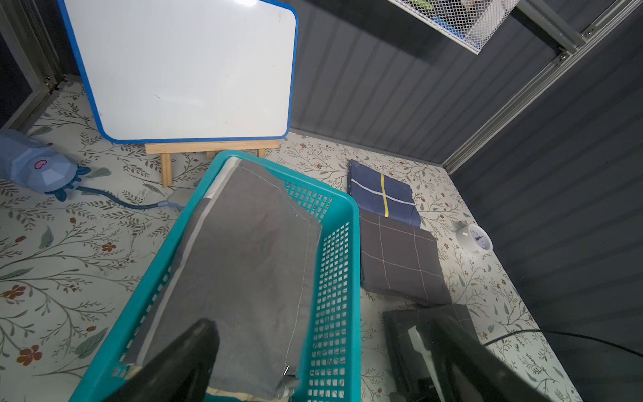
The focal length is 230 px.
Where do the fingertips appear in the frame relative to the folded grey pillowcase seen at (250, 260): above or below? Below
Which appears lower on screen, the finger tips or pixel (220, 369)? Pixel (220, 369)
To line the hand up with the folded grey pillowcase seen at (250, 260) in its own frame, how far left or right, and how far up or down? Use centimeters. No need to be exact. Left 10 centimeters, down 12 centimeters
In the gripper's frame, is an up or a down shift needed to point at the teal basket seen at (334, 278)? Down
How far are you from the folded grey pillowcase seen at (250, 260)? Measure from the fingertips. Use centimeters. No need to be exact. 24 centimeters
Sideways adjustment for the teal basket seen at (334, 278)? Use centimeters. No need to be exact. Right 2 centimeters
